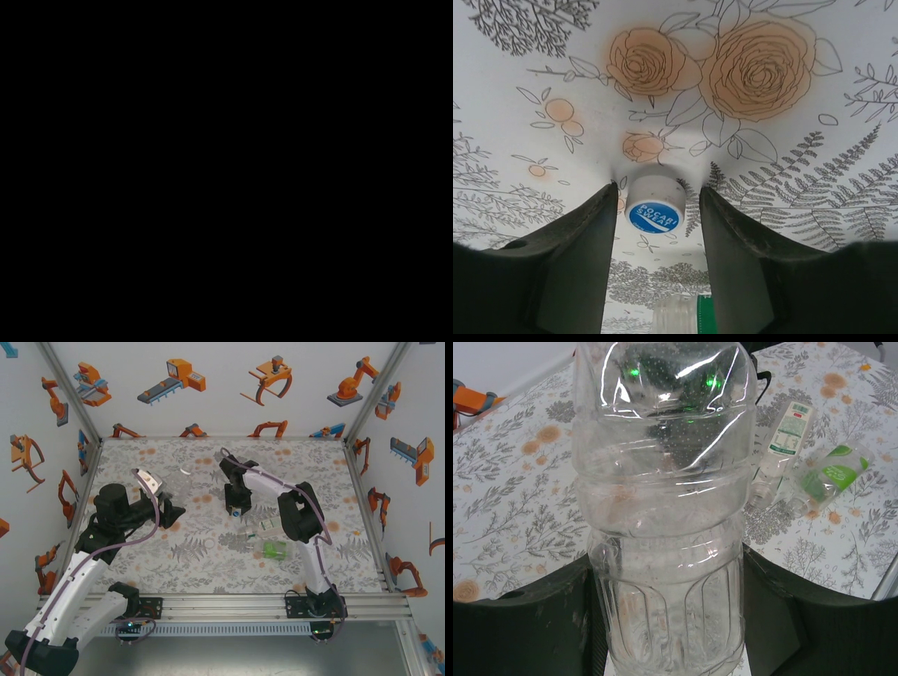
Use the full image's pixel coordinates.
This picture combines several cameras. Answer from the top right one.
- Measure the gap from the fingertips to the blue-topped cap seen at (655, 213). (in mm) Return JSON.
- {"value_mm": 13}
